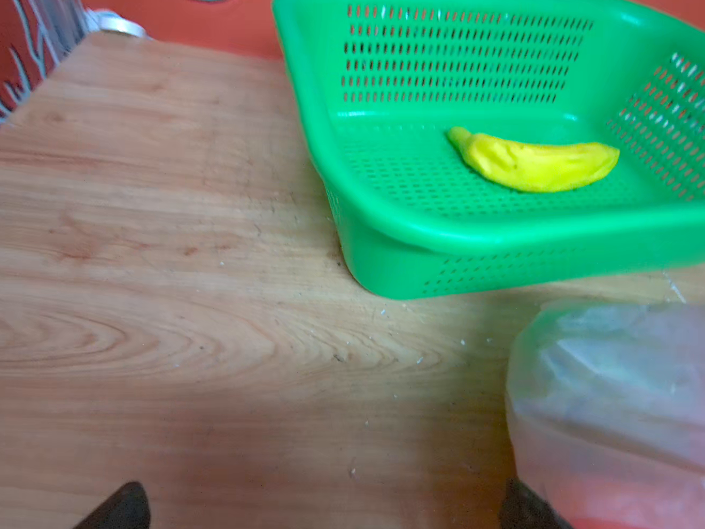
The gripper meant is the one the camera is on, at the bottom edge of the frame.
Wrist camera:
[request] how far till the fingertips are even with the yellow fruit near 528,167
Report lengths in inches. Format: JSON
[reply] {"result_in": 9.3}
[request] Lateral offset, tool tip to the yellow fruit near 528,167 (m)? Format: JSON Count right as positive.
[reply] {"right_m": 0.170}
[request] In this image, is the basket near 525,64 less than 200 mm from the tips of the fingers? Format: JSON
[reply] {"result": false}
